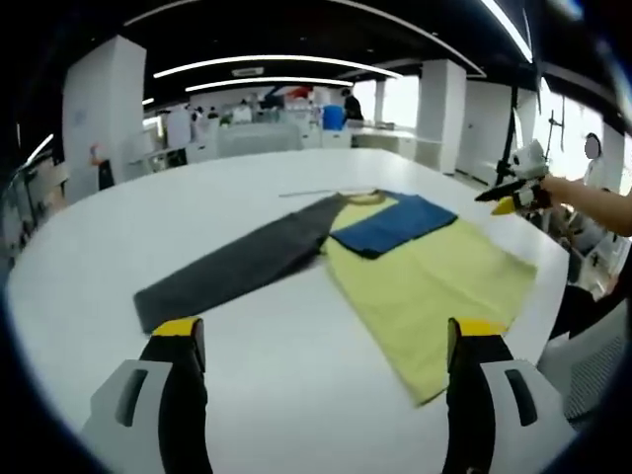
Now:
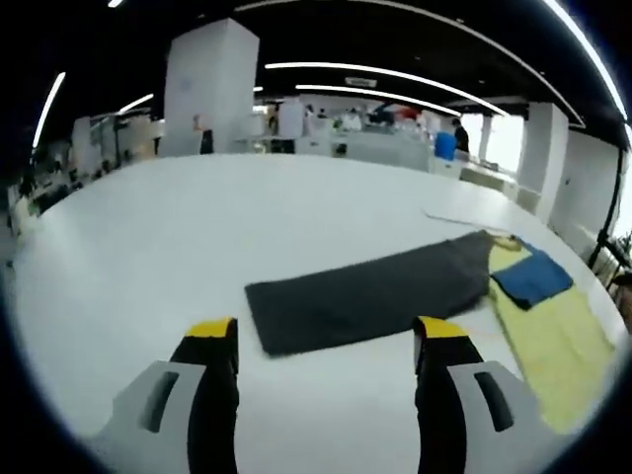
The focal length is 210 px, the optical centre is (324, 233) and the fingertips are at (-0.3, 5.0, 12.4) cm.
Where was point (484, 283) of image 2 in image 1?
[317, 244]
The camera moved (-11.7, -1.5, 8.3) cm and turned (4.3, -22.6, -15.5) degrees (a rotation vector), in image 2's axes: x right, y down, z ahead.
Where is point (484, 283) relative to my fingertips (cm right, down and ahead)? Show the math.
Match in image 1: (317, 244)
Lens distortion: too large to triangulate
Depth by eye ≈ 22.7 cm
Right of the camera ≈ 22.6 cm
Down from the camera ≈ 7.1 cm
Offset = (right, down, depth) − fingertips = (22.6, 7.1, 22.7) − (-0.3, 5.0, 12.4) = (22.9, 2.1, 10.3) cm
Would closing now pinch that exact spot? no
